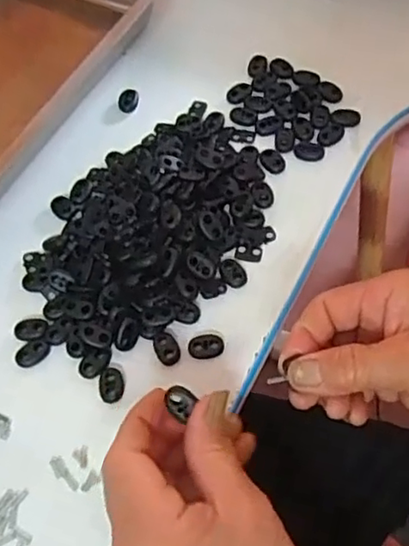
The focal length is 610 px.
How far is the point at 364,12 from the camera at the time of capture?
55.0 cm

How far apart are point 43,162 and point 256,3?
0.253 metres

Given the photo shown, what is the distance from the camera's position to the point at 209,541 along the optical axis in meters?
0.247

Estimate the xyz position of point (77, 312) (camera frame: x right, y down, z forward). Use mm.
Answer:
(-80, 26, 387)

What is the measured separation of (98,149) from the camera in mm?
471

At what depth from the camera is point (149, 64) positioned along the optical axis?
510 mm

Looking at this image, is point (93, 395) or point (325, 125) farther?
point (325, 125)

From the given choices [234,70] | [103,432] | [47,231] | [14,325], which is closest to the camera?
[103,432]

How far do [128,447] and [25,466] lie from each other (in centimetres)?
11.3

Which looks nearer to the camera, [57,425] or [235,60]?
[57,425]

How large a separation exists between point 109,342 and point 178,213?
0.098 metres

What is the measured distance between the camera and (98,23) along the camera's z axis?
605mm

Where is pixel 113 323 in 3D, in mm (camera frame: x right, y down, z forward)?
(-56, 32, 379)

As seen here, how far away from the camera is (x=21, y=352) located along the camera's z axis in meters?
0.385

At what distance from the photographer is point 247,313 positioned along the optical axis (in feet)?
1.278

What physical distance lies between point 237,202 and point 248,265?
0.045 meters

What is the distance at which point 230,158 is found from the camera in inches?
17.28

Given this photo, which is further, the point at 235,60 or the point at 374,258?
the point at 374,258

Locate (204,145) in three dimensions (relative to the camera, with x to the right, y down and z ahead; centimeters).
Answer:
(0.0, -9.0, 44.4)

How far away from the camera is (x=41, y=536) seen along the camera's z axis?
1.078ft

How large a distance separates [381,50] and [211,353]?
35.0 centimetres

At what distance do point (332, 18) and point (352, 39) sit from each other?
0.026 meters

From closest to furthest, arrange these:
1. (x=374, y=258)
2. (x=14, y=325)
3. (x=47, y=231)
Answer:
(x=14, y=325) → (x=47, y=231) → (x=374, y=258)
